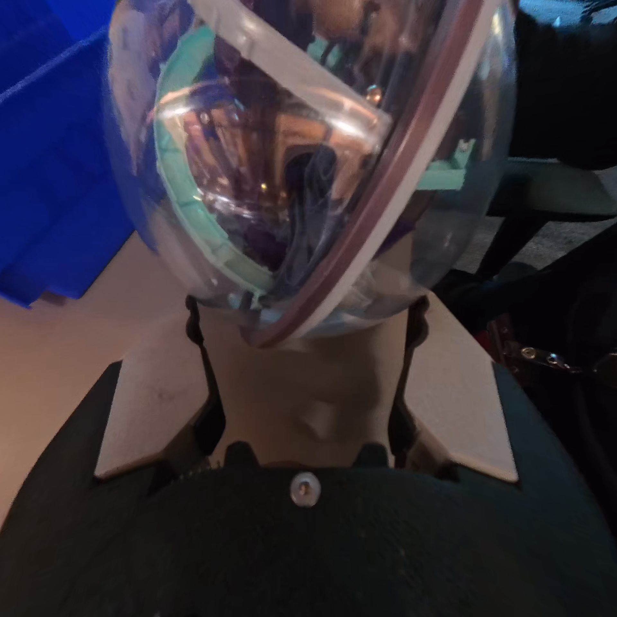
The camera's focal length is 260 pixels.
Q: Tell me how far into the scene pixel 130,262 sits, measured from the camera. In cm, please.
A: 20.1
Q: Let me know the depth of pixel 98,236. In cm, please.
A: 18.3
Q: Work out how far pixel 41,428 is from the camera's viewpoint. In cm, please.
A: 15.0
